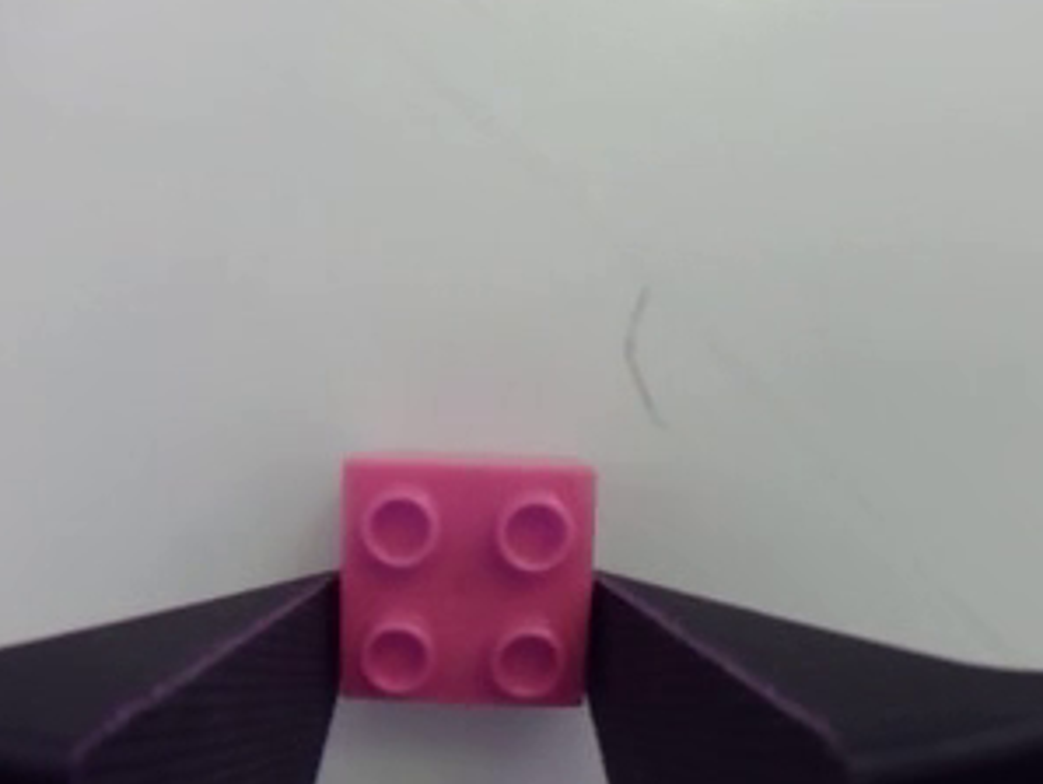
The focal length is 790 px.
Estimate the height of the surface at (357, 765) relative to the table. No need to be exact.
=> 0 mm.
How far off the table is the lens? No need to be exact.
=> 115 mm.
